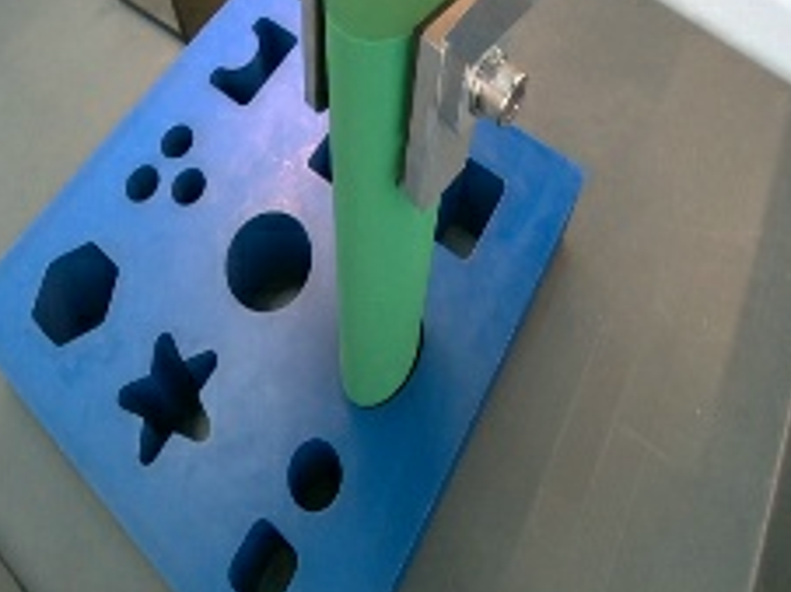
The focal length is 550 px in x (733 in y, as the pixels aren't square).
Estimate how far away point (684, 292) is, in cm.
30.0
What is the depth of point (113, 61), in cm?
40.7
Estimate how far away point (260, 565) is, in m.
0.246
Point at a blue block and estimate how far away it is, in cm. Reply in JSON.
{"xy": [288, 516], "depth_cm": 22.0}
